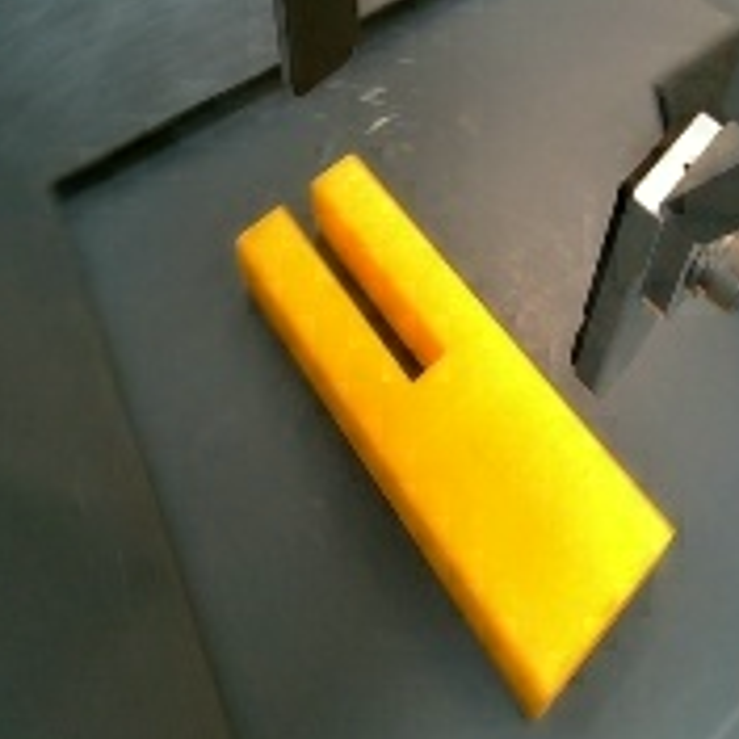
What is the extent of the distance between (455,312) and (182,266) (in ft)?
0.359

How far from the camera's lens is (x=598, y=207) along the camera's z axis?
258 mm

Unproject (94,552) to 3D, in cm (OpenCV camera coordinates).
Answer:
(-7.3, 3.6, 18.0)

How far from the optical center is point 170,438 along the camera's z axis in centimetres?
22.4

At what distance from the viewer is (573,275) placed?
0.244 metres

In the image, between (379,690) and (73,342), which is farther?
(73,342)

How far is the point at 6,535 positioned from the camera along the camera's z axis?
0.165 m

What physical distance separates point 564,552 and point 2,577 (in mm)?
140

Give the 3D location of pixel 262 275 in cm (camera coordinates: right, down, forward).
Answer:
(-3.6, -2.5, 22.7)

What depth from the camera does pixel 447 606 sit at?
196mm

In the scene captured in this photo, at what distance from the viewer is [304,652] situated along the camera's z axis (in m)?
0.192

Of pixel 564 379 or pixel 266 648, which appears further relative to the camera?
pixel 564 379

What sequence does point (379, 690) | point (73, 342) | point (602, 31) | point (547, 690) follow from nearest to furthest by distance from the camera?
1. point (547, 690)
2. point (379, 690)
3. point (73, 342)
4. point (602, 31)

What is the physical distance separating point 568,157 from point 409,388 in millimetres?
121

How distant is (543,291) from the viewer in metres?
0.242

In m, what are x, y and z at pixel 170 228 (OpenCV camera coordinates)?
(-0.079, -0.042, 0.264)

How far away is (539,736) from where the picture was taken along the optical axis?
0.179 meters

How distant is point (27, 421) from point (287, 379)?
0.080 m

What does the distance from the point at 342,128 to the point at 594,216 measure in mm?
110

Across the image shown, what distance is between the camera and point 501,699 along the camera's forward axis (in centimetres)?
18.4

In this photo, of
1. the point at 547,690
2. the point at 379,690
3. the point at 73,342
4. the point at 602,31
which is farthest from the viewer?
the point at 602,31

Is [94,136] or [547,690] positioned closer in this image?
[547,690]

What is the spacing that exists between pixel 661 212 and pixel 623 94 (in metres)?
0.216
